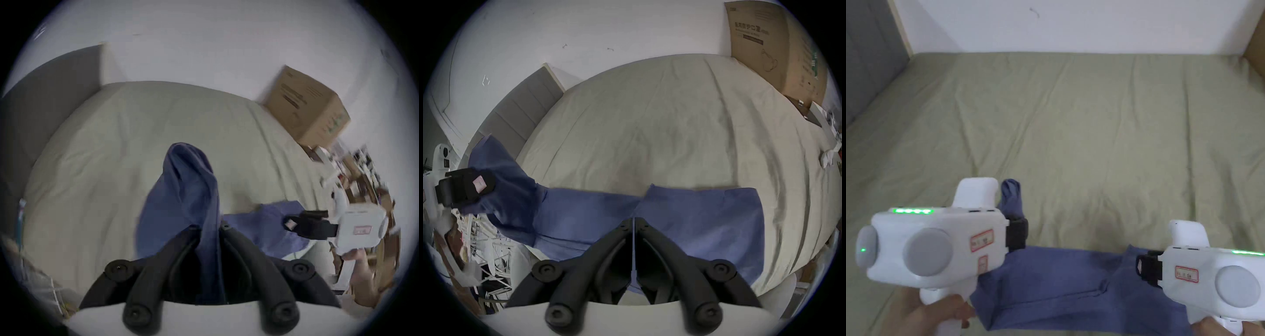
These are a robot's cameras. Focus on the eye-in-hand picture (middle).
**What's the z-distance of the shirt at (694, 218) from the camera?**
0.153 meters

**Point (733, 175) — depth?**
0.162 meters

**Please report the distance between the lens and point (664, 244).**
0.066 meters

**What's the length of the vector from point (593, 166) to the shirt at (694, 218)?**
0.227 meters

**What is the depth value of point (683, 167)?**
0.203 meters

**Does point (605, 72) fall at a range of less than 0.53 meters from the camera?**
no

